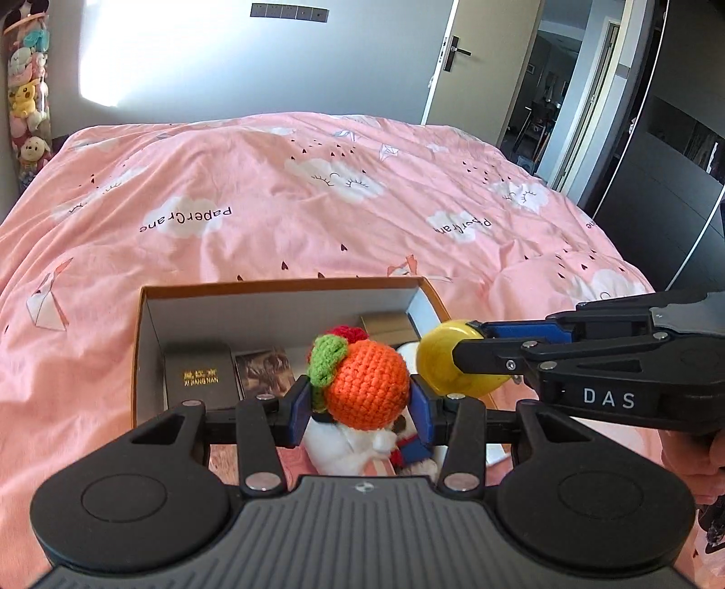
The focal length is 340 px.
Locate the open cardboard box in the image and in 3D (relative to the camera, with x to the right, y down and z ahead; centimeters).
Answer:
(281, 313), at (-8.4, 0.9, 33.7)

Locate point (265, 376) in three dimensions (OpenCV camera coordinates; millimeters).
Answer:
(-101, 73, 328)

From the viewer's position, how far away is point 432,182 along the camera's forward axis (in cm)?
81.6

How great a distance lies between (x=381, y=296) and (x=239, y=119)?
98.9cm

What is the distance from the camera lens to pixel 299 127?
94.1 cm

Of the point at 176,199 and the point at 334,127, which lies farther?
the point at 334,127

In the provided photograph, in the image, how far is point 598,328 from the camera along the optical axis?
14.7 centimetres

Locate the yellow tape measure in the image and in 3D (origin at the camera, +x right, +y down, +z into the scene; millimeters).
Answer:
(436,361), at (42, 33, 196)

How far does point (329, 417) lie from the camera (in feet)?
0.817

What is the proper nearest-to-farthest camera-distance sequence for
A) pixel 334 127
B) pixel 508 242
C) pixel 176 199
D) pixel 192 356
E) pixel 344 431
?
pixel 344 431 → pixel 192 356 → pixel 176 199 → pixel 508 242 → pixel 334 127

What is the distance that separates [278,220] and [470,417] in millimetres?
488

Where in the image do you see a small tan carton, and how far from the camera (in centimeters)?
(390, 326), 37.8 centimeters

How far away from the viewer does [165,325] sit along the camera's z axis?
0.943 ft

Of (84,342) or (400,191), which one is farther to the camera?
(400,191)

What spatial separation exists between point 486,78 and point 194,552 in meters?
2.539

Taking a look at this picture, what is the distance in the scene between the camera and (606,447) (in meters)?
0.061

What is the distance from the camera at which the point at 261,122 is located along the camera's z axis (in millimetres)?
971

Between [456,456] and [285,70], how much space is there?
77.59 inches

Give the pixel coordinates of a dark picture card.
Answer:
(265, 369)

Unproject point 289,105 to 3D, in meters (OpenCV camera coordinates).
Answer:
(-0.422, -1.110, 1.626)

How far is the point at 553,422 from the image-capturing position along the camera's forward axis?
8.1 centimetres
